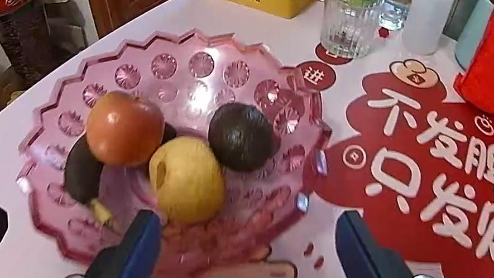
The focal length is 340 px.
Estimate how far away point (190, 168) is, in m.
0.26
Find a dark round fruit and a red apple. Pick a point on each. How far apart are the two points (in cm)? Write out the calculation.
Dark round fruit: pixel (241, 136), depth ~ 28.2 cm
Red apple: pixel (124, 126), depth ~ 26.4 cm
Difference across the image ~ 9.5 cm
Depth difference = 28.2 - 26.4 = 1.8 cm
Total distance = sqrt(difference across the image**2 + depth difference**2) = sqrt(9.5**2 + 1.8**2) = 9.7 cm
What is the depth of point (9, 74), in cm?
120.5
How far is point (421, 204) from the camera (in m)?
0.31
